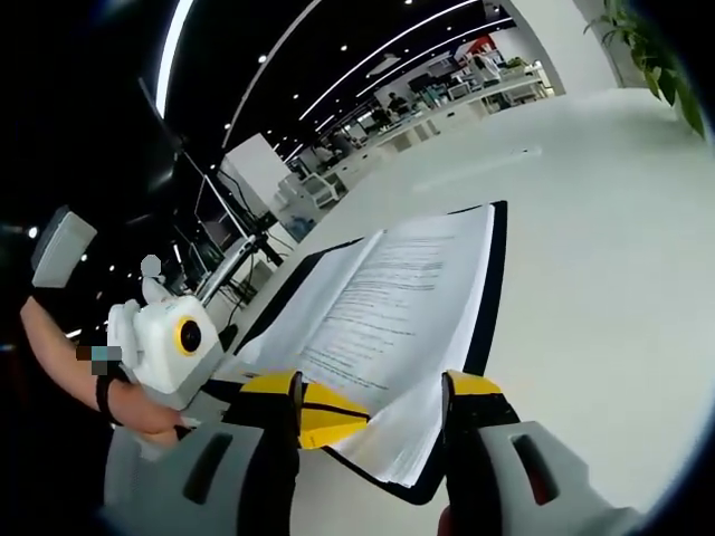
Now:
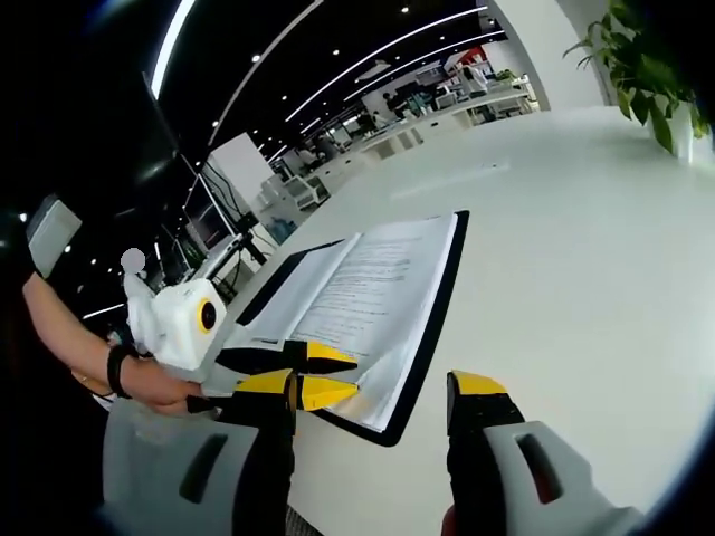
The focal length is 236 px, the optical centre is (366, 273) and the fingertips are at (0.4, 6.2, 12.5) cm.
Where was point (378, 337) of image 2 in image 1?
[401, 365]
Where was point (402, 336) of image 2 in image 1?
[432, 367]
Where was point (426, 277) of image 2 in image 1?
[462, 286]
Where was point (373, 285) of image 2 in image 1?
[397, 294]
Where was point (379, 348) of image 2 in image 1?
[401, 381]
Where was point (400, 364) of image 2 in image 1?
[429, 406]
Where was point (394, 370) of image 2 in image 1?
[421, 413]
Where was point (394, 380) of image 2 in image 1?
[423, 426]
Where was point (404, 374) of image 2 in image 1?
[439, 421]
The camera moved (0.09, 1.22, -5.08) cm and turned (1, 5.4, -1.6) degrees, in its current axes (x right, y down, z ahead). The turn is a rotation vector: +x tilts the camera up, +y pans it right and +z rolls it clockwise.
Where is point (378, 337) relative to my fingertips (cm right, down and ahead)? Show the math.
Same point in image 1: (401, 365)
Lens distortion: too large to triangulate
Depth ≈ 22.0 cm
Right of the camera ≈ 1.2 cm
Down from the camera ≈ 6.1 cm
From the fingertips = (right, down, depth) - fingertips = (1.2, 6.1, 22.0) - (0.4, 6.2, 12.5) = (0.8, -0.1, 9.5) cm
If I closed now, would that point be between the fingertips? no
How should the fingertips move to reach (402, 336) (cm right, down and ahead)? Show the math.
Same point in image 1: (432, 367)
Lens distortion: too large to triangulate
Depth ≈ 20.4 cm
Right of the camera ≈ 3.2 cm
Down from the camera ≈ 5.7 cm
From the fingertips = (right, down, depth) - fingertips = (3.2, 5.7, 20.4) - (0.4, 6.2, 12.5) = (2.8, -0.5, 7.9) cm
If I closed now, would that point be between the fingertips? no
